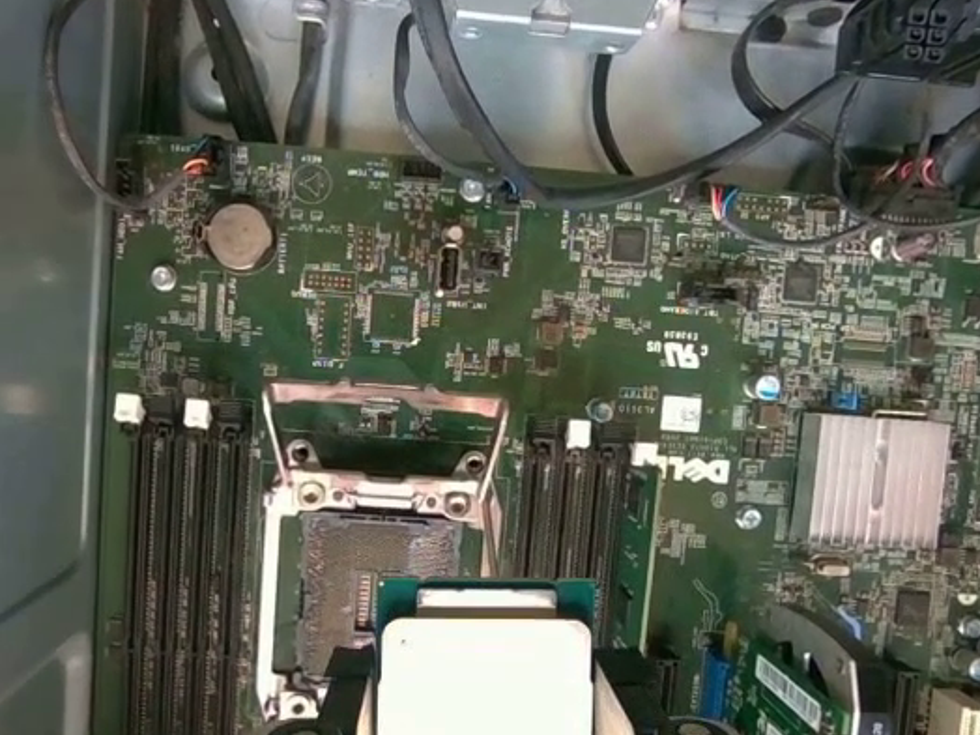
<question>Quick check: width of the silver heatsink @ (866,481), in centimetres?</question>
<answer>4.7 cm</answer>
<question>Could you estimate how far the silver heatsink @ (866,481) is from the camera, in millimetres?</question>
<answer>239 mm</answer>
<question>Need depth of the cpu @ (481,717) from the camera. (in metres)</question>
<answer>0.144 m</answer>
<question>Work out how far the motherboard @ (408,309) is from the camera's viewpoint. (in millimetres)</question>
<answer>240 mm</answer>
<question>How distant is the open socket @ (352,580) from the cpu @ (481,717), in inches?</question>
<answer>4.1 in</answer>
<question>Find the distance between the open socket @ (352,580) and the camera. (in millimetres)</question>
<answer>241 mm</answer>
